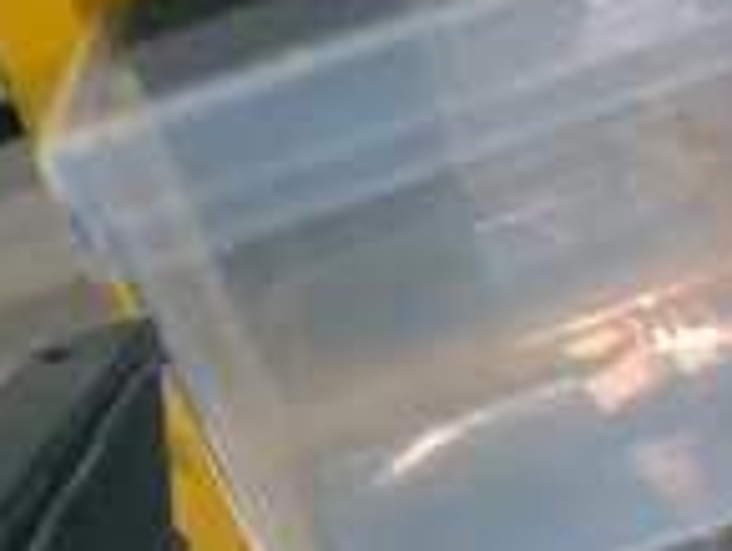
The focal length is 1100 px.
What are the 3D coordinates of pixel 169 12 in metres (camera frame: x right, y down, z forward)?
(-0.034, -0.045, 0.192)

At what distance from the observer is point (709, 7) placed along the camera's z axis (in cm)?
11.1

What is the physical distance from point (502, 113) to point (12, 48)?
9.9cm

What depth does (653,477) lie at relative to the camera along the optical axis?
5.99 inches

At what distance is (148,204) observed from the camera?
109 millimetres

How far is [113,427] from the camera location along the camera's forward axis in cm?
8.7

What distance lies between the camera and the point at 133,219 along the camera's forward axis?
0.11 metres

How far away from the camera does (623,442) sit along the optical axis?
15.3 cm

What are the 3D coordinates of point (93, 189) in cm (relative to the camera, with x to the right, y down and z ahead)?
(-2.6, -0.8, 10.8)

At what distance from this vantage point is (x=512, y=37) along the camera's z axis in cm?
10.9

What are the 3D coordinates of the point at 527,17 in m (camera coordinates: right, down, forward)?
(0.016, -0.025, 0.109)

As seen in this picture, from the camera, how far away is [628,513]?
0.496ft

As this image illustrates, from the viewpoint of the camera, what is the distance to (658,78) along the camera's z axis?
112mm
